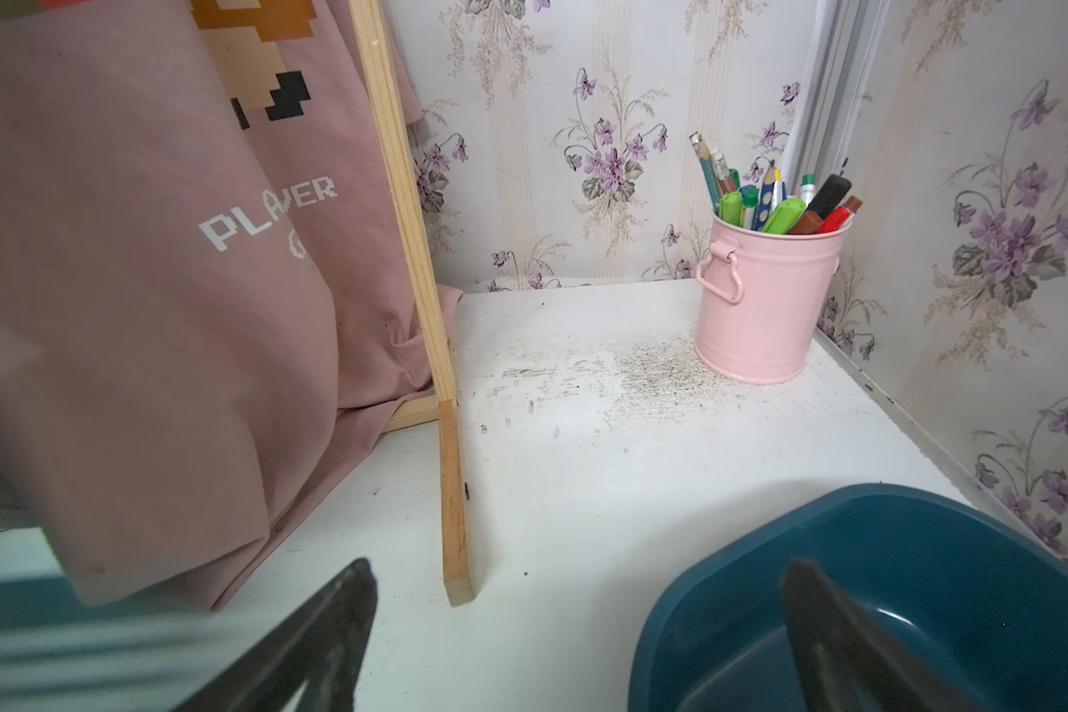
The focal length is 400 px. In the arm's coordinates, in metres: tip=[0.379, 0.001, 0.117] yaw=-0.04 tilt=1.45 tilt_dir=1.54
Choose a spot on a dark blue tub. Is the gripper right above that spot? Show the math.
Dark blue tub: pixel (1014, 626)
Where the gripper would land: below the image
Error right in the image ≈ 0.163 m
Error up in the image ≈ 0.024 m
Image right, in the arm's axes = (cos(yaw), sin(yaw)) = (cos(-0.04), sin(-0.04)) = (0.999, -0.040)
Image up, in the arm's axes = (-sin(yaw), cos(yaw)) = (0.040, 0.999)
Move = error right × image right + error up × image up = 0.163 × (0.999, -0.040) + 0.024 × (0.040, 0.999) = (0.164, 0.017) m
New position = tip + move = (0.379, 0.001) + (0.164, 0.017) = (0.543, 0.018) m
Length of the move = √(0.164² + 0.017²) = 0.165 m
Lined up (within 0.02 m)? 0.165 ≥ 0.02, so no
